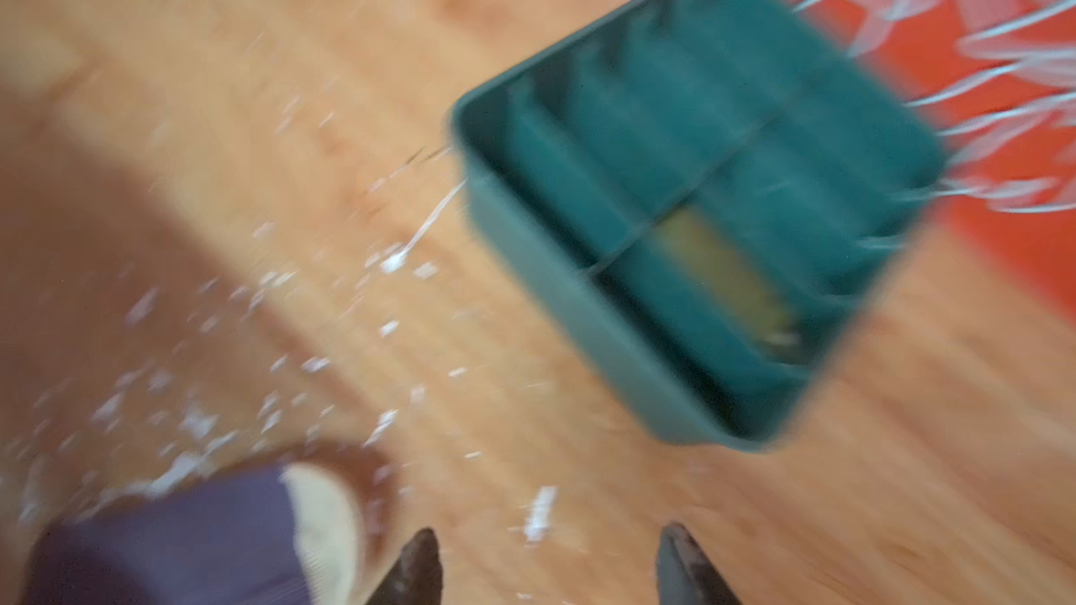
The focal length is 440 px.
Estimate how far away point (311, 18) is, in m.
0.363
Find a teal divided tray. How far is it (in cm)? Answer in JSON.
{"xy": [695, 101], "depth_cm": 32.3}
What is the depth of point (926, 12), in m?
0.350
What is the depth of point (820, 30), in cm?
35.1
